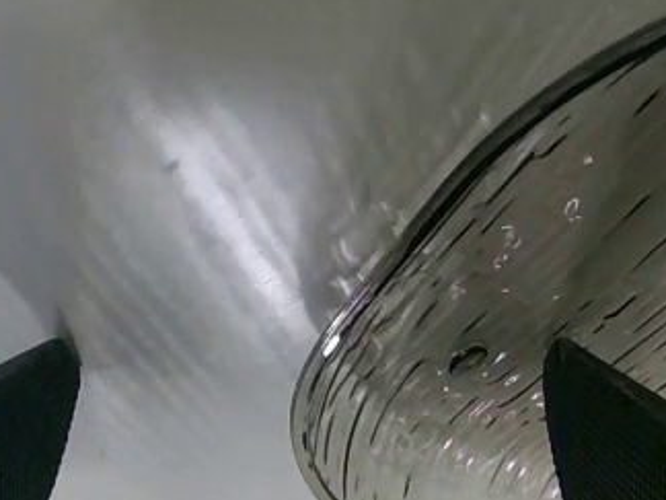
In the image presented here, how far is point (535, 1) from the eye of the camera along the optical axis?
4.14 inches

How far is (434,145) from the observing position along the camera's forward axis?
12.0 cm

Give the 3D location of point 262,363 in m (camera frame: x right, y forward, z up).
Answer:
(-0.013, 0.153, -0.021)

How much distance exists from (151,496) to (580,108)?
0.129 m

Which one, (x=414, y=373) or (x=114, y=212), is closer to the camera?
(x=114, y=212)

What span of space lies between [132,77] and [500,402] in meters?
0.096

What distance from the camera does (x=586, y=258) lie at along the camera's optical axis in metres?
0.135

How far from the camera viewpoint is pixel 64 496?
18.4cm

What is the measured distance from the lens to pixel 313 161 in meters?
0.122

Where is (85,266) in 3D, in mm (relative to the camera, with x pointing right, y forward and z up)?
(-41, 135, -3)

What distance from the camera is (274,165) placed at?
0.399 ft

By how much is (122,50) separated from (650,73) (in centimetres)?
7.3

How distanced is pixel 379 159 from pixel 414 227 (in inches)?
0.57

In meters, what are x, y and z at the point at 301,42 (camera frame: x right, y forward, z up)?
(-0.004, 0.108, 0.028)

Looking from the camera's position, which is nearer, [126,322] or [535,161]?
[535,161]

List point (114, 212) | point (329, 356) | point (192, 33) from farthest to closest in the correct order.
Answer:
point (329, 356), point (114, 212), point (192, 33)

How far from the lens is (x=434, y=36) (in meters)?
0.108

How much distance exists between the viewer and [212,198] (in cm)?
12.6

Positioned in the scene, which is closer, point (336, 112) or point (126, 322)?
point (336, 112)

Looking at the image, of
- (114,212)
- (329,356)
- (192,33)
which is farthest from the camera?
(329,356)

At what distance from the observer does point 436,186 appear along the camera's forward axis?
0.410ft
